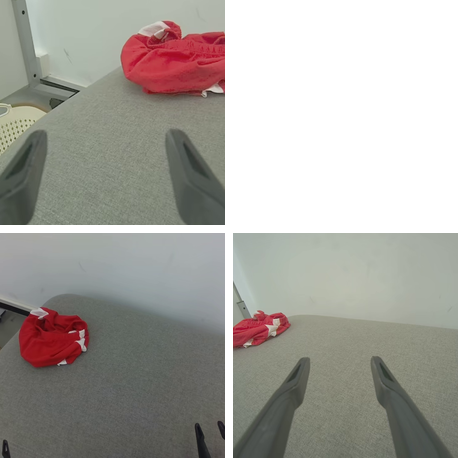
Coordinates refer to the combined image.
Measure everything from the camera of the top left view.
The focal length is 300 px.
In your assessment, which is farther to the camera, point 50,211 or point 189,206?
point 50,211

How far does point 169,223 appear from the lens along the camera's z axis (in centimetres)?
23.6

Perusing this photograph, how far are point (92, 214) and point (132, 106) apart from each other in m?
0.16

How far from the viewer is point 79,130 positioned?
34.8 cm

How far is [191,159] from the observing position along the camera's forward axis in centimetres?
9.5

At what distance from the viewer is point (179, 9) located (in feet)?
2.48

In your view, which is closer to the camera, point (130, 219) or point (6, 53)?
point (130, 219)

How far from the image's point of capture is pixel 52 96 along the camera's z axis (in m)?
1.00

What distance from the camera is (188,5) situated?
74.0 centimetres

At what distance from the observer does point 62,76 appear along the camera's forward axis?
1.07 meters

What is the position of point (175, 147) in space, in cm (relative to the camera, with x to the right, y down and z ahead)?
(2.2, 1.2, 10.2)

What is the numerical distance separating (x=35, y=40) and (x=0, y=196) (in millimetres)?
1061

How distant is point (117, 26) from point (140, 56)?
467 mm

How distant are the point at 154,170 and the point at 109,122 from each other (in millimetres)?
95

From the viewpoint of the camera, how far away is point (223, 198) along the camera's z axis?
80 mm

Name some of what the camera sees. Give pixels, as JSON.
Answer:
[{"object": "garment", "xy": [189, 59]}]

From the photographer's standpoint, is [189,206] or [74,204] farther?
[74,204]

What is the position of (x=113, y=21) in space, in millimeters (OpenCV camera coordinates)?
(3, -264, 869)
